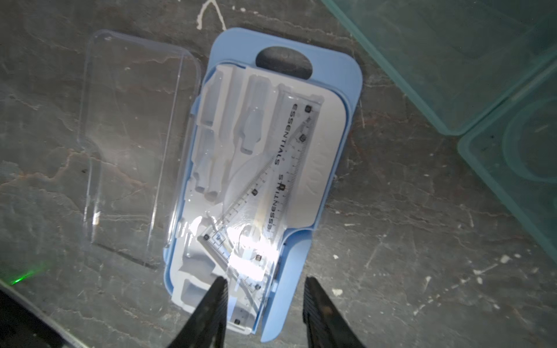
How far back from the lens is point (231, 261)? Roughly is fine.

15 cm.

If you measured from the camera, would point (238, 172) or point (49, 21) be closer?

Point (238, 172).

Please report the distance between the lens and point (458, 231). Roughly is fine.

13 cm.

